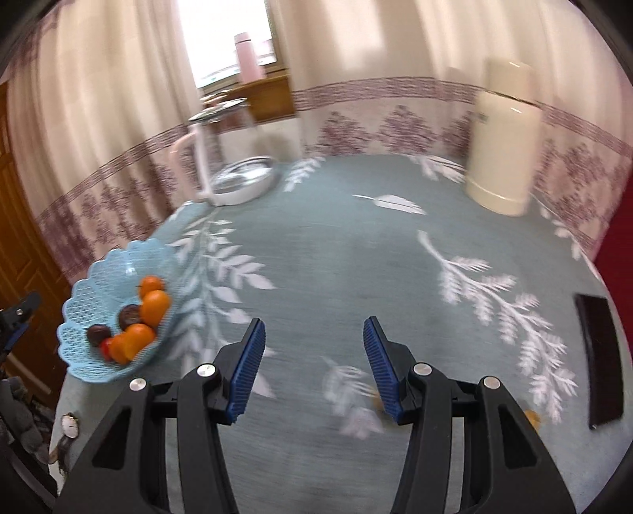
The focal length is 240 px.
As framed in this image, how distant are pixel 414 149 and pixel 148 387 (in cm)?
61.1

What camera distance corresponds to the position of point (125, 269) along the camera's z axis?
11.30 inches

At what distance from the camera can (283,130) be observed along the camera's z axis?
576mm

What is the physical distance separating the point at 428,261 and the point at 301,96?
43.2 centimetres

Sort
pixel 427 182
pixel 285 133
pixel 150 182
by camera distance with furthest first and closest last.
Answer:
1. pixel 150 182
2. pixel 285 133
3. pixel 427 182

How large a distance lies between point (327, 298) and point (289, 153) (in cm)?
49.7

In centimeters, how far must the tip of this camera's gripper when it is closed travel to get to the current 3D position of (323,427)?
9.3

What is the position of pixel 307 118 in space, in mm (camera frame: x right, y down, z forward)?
(-14, -317, 477)

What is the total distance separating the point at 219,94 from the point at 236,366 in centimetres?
70.9

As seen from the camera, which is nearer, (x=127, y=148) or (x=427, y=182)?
(x=427, y=182)

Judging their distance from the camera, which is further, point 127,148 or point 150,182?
point 150,182

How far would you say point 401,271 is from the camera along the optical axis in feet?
0.82

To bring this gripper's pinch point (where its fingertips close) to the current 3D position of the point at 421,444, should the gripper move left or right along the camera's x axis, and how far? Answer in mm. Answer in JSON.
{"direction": "right", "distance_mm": 26}

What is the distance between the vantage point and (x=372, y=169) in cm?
43.6

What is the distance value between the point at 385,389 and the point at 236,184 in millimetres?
443

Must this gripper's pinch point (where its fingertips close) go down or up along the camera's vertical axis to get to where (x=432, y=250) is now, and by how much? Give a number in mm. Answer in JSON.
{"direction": "up", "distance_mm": 48}

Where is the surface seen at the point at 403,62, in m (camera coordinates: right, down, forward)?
(0.190, -0.423, 0.366)

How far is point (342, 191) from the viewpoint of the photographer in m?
0.39

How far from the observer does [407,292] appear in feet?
0.76

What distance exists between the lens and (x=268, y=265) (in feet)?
0.97

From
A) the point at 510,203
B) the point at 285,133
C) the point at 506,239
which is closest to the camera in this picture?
the point at 506,239

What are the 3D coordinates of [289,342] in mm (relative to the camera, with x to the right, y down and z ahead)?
(-23, 75, 215)

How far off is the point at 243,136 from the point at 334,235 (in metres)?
0.48

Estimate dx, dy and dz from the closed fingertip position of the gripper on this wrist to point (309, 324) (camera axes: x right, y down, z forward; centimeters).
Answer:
(-0.6, 2.4, 9.8)

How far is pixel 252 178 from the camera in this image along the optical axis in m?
0.44

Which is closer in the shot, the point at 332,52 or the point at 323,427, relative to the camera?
the point at 323,427

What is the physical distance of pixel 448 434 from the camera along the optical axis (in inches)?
1.74
